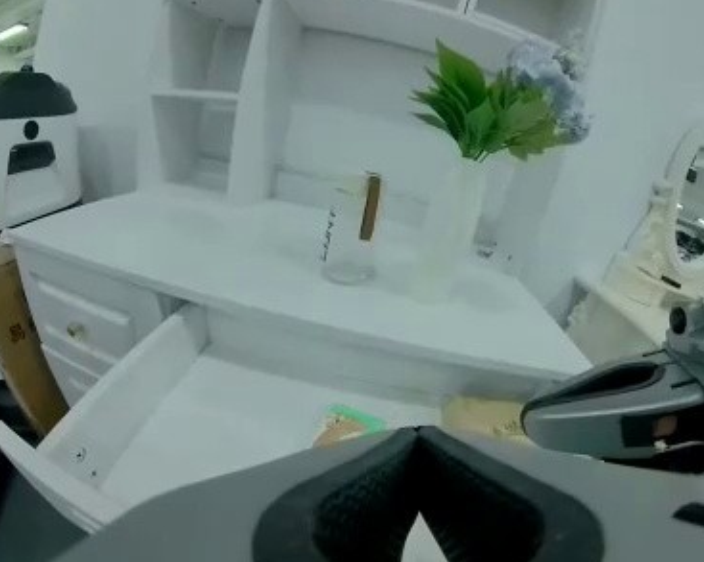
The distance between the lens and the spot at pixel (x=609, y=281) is 802 mm.
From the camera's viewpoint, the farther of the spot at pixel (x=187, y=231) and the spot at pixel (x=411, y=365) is the spot at pixel (x=187, y=231).
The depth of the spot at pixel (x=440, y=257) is 378 mm.
